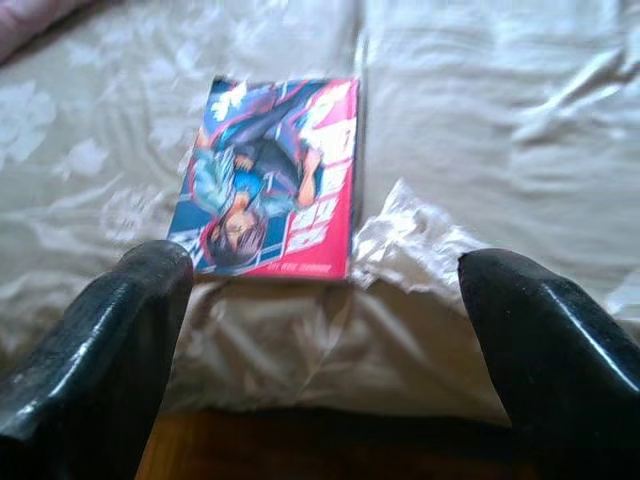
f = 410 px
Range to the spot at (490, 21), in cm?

Roughly 45.0 cm from the viewpoint.

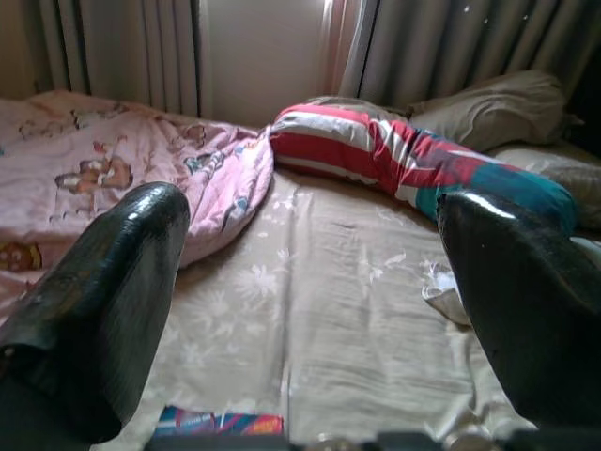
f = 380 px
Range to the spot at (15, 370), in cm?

Roughly 5.1 cm from the viewpoint.

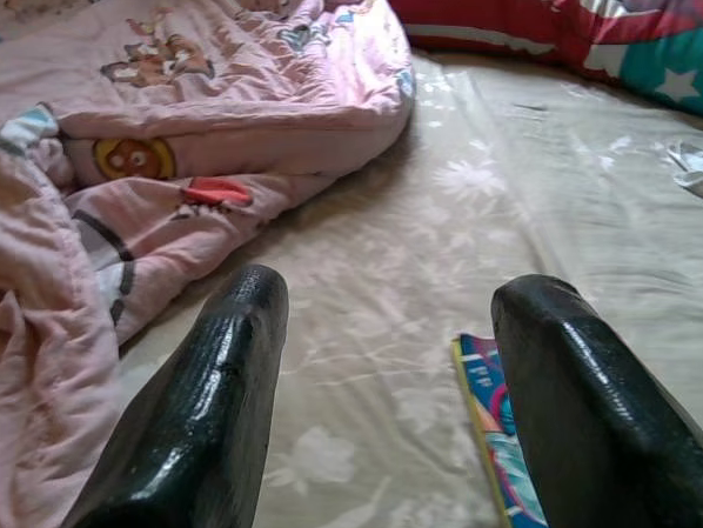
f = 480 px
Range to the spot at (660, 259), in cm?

Roughly 53.4 cm from the viewpoint.

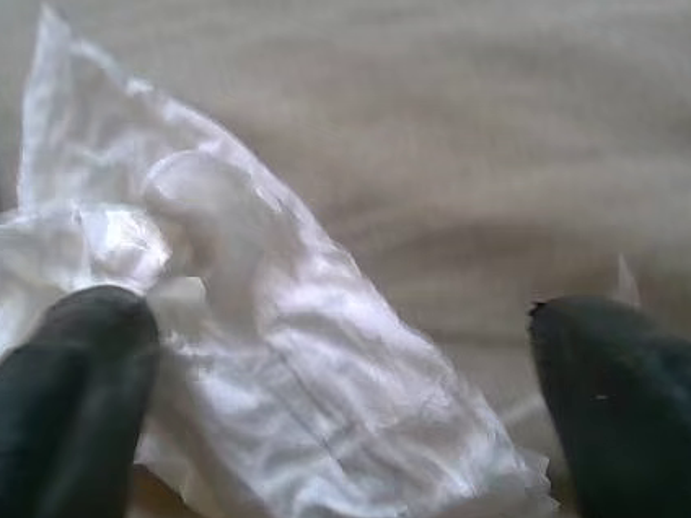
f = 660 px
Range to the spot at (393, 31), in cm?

Roughly 13.8 cm from the viewpoint.

